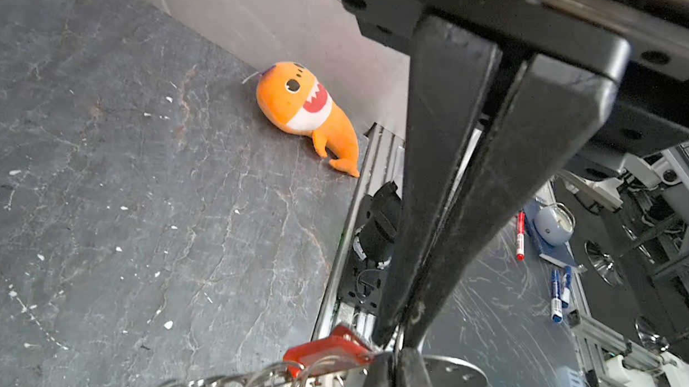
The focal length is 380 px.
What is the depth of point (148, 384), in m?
0.353
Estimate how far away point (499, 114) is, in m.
0.083
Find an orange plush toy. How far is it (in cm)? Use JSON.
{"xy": [297, 103], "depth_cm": 61.4}
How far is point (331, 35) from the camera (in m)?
0.748
